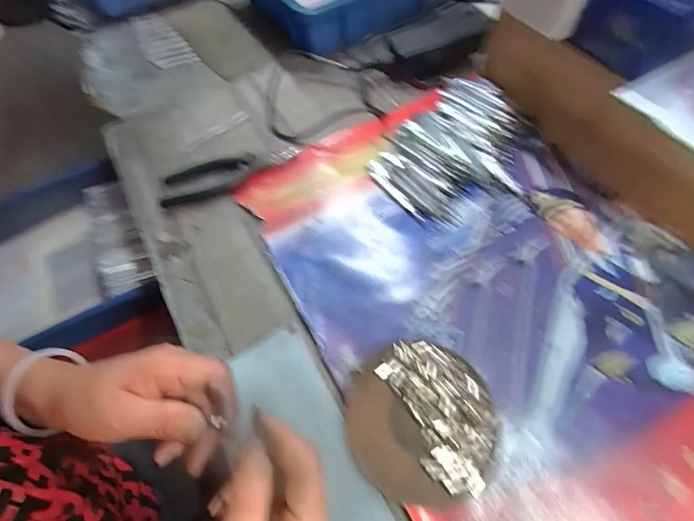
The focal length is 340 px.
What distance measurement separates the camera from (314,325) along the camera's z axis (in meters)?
0.32

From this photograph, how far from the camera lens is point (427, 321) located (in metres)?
0.33

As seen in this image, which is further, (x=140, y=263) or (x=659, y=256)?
(x=140, y=263)

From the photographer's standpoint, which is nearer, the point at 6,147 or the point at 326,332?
the point at 326,332

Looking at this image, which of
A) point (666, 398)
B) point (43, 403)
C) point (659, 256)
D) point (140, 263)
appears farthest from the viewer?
point (140, 263)

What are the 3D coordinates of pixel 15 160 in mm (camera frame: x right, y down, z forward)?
(-1334, -400, 1375)

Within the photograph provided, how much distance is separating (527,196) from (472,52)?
0.766ft

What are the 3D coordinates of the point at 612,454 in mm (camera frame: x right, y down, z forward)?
(208, 151, 267)

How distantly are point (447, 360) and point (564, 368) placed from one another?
0.351ft

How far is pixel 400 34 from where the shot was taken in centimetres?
49.3

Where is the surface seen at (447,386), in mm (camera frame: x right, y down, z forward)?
(82, 102, 277)

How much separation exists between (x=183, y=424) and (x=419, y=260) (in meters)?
0.25

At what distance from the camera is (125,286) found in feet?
1.51

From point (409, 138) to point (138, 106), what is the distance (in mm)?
379

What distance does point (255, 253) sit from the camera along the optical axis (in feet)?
1.19

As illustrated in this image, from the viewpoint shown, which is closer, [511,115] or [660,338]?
[660,338]

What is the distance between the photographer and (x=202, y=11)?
1.905 ft

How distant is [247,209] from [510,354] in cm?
30.7

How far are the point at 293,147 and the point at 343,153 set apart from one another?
0.214 feet

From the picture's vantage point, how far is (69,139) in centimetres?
136.2

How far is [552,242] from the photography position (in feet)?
1.19

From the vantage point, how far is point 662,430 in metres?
0.27

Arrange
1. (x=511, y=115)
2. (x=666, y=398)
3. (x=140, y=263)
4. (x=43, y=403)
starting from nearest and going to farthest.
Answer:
(x=43, y=403)
(x=666, y=398)
(x=511, y=115)
(x=140, y=263)
